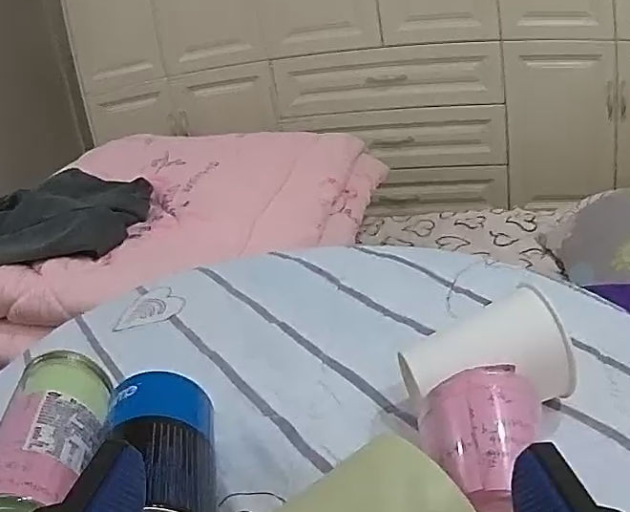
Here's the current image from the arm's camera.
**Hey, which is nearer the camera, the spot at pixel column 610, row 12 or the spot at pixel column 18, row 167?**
the spot at pixel column 610, row 12

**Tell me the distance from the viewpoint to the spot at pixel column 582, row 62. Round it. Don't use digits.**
one hundred seventy-nine centimetres

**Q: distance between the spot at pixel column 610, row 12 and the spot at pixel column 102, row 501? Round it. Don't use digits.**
two hundred nine centimetres

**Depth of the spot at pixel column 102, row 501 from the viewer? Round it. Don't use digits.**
nine centimetres

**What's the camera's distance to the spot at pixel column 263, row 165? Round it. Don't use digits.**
one hundred forty-three centimetres

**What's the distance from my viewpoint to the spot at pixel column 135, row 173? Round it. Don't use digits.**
one hundred forty-six centimetres

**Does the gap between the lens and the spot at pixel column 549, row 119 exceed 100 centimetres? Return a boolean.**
true

